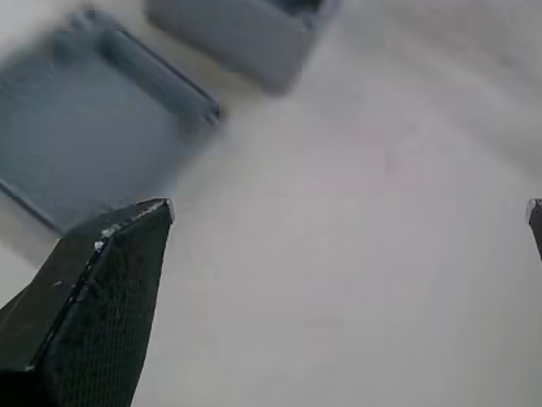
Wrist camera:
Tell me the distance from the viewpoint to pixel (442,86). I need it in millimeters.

Approx. 242mm.

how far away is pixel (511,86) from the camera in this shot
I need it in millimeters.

Approx. 257mm.

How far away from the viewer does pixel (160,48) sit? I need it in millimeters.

Approx. 209mm.

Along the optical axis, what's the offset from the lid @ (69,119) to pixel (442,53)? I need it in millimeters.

Approx. 67mm.

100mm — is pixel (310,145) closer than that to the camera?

No.

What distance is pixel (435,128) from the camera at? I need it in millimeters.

Approx. 230mm.

